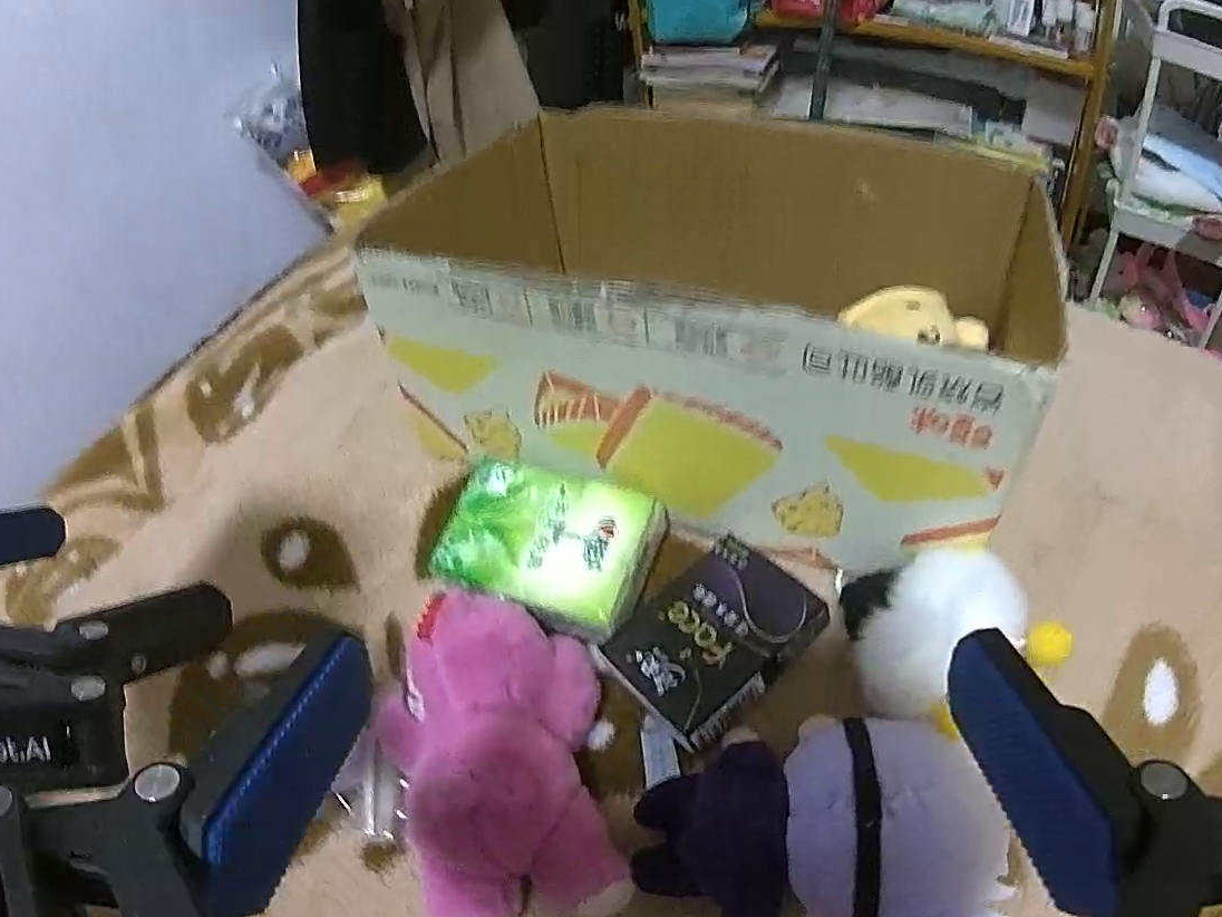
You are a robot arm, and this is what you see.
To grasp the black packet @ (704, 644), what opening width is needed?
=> My estimate is 6.4 cm.
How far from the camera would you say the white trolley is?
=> 48.5 cm, roughly.
